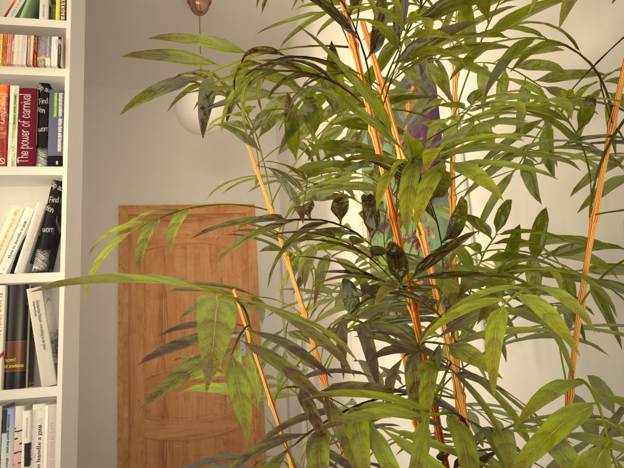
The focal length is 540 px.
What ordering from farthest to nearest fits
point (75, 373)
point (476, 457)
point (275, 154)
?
point (275, 154)
point (75, 373)
point (476, 457)

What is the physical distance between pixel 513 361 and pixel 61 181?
1516 millimetres

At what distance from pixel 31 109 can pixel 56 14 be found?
364mm

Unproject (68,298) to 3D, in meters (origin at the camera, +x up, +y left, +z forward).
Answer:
(-0.23, 0.81, 1.79)

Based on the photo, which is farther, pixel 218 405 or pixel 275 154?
pixel 275 154

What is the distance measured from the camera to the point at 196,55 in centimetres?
71

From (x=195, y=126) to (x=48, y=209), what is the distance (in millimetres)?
1062

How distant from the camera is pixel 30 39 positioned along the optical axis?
1857mm

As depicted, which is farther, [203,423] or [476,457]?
[203,423]

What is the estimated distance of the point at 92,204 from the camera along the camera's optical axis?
3665mm

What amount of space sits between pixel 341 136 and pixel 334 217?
446 millimetres

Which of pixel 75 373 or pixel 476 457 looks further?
pixel 75 373

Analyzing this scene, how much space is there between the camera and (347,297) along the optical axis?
23.8 inches

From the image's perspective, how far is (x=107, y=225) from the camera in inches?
144

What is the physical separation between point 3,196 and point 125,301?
180 cm

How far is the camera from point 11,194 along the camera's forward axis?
1.89 meters

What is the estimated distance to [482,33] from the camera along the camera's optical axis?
541 millimetres

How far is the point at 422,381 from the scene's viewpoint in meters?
0.45

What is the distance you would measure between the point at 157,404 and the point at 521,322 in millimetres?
2987

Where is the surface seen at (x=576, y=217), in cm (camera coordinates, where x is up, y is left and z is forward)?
(2, -45, 91)

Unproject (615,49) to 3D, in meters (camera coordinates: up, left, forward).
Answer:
(0.27, -0.46, 0.82)

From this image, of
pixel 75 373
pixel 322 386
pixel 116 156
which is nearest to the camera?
pixel 75 373

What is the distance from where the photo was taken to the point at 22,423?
1.64 meters
